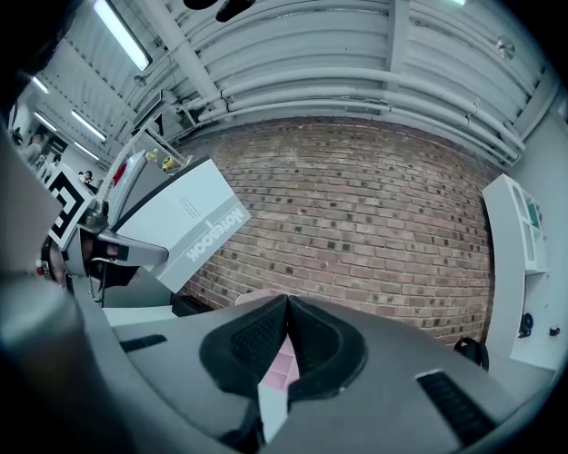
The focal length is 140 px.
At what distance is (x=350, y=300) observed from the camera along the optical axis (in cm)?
59.7

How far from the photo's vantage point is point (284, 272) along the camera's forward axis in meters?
0.726

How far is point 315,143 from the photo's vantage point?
0.976 m

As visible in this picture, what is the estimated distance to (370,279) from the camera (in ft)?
1.977

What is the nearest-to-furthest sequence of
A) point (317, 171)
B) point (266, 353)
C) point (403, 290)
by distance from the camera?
point (266, 353)
point (403, 290)
point (317, 171)

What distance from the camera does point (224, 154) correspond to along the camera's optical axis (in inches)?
48.42

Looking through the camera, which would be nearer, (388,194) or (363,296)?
(363,296)

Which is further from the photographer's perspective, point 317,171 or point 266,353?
point 317,171

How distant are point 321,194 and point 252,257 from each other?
0.570 meters

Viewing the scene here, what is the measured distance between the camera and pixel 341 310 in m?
0.080

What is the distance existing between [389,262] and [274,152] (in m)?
1.126

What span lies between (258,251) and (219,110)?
158.3 centimetres

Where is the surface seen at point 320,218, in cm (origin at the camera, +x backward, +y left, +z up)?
(-77.3, -21.0, 5.0)

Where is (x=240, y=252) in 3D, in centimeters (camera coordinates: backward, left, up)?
(-82.9, 27.3, -16.2)

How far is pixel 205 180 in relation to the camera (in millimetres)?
203

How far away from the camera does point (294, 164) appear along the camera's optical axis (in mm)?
949

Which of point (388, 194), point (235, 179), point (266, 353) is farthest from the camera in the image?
point (235, 179)

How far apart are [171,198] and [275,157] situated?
3.284 feet

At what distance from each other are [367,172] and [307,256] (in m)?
0.678

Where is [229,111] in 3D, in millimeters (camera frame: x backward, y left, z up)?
(-1165, 596, 1253)

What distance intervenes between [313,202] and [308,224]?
0.491 feet

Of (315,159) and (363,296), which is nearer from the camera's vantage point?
(363,296)

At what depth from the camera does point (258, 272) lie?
760 millimetres
